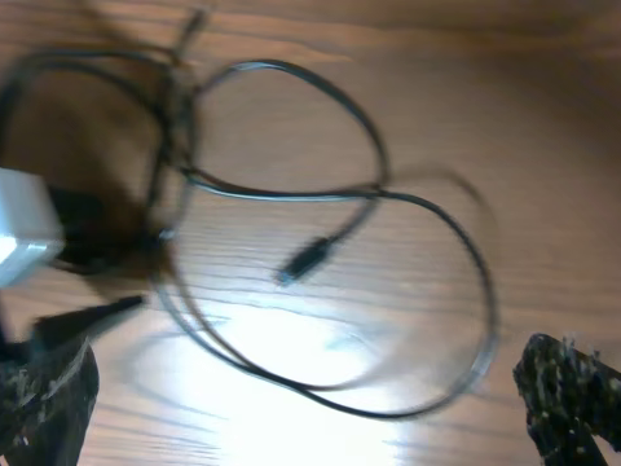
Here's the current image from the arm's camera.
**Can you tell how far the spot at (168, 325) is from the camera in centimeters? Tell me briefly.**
I'd estimate 30.5 centimeters.

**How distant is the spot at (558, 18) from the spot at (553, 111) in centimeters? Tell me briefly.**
Looks like 5.8 centimeters.

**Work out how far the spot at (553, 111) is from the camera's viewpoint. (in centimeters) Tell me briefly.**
I'd say 27.1 centimeters.

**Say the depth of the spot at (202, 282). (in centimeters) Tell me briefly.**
Somewhere near 30.0 centimeters.

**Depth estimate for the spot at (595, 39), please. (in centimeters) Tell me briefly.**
Estimated at 26.5 centimeters.

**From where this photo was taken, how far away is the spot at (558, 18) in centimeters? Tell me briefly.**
The spot at (558, 18) sits about 26.6 centimeters away.

